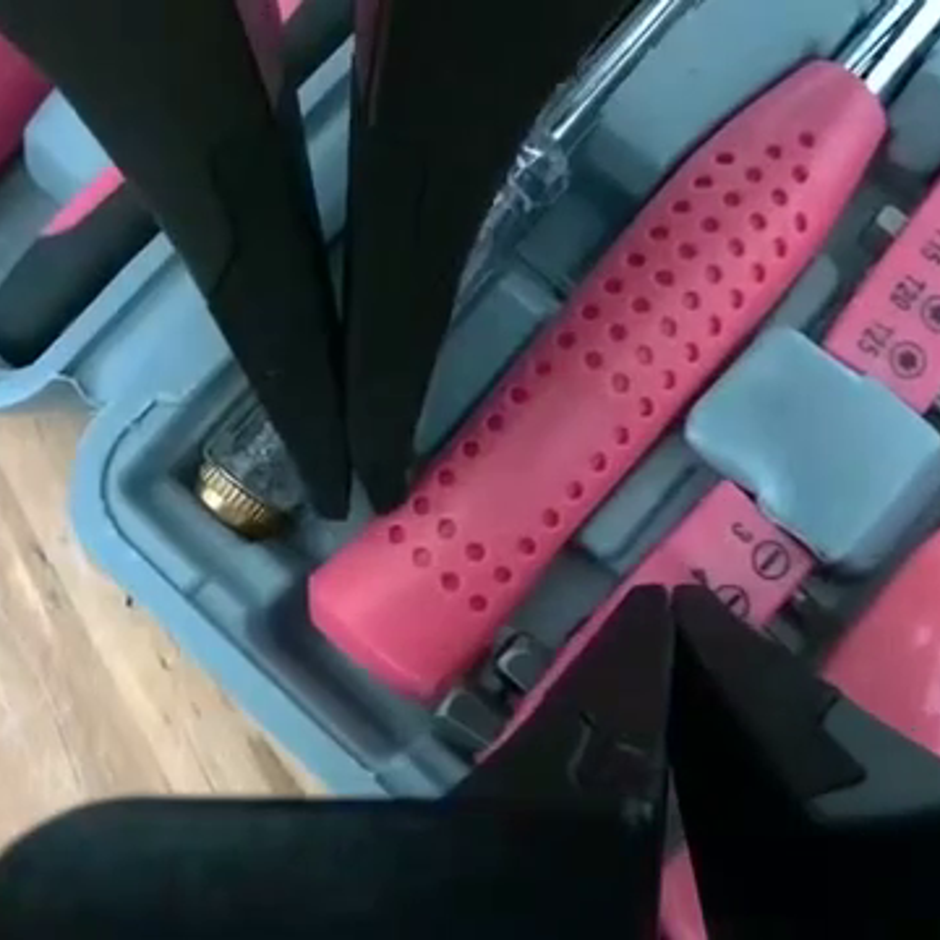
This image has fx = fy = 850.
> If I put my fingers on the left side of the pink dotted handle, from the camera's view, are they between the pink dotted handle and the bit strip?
No
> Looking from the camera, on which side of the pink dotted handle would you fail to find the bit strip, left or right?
Left
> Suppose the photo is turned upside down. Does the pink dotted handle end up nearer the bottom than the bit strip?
Yes
